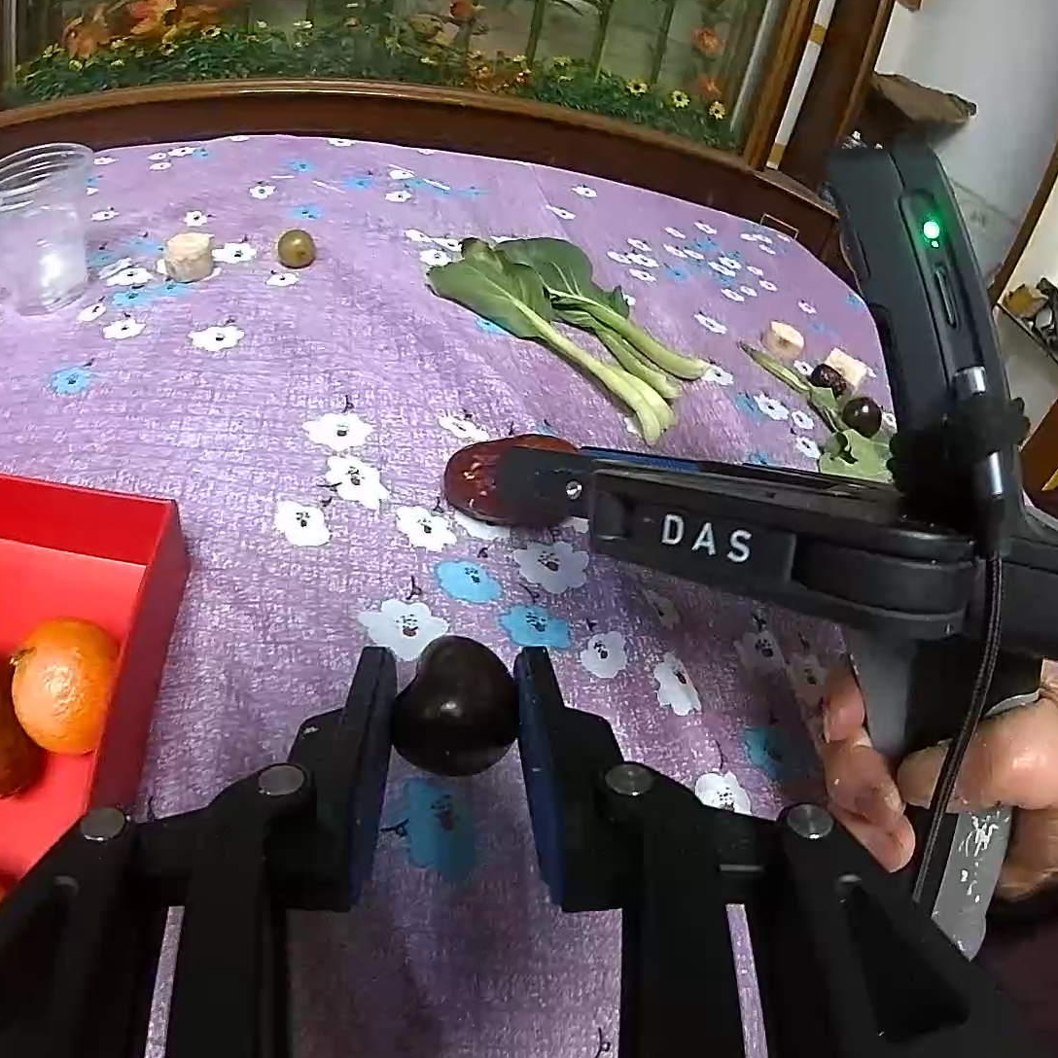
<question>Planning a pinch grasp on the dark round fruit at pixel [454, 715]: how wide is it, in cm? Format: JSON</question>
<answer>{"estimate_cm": 2.3}</answer>
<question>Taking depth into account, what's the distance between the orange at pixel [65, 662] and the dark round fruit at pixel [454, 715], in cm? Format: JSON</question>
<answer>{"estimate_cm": 9.6}</answer>
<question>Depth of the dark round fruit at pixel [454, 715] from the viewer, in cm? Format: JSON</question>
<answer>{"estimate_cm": 10.5}</answer>
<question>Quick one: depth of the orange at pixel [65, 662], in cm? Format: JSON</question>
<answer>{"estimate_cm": 12.0}</answer>
